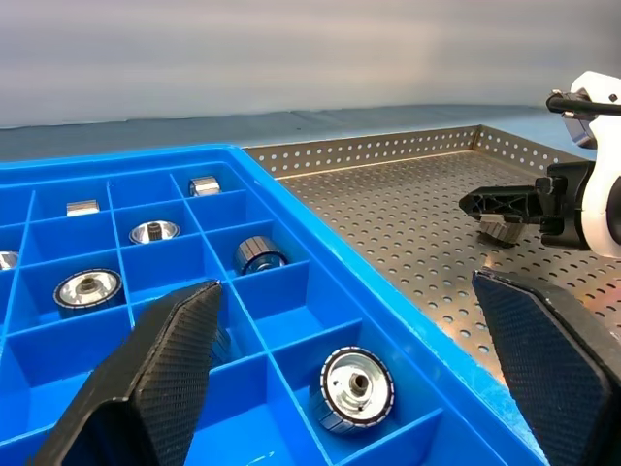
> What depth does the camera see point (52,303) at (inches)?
8.6 inches
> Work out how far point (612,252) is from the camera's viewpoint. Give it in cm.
23.4 centimetres
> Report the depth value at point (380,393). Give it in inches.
6.6 inches
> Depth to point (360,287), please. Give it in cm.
19.1 centimetres
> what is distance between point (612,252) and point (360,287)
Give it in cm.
17.1 centimetres
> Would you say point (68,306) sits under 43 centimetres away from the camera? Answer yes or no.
yes
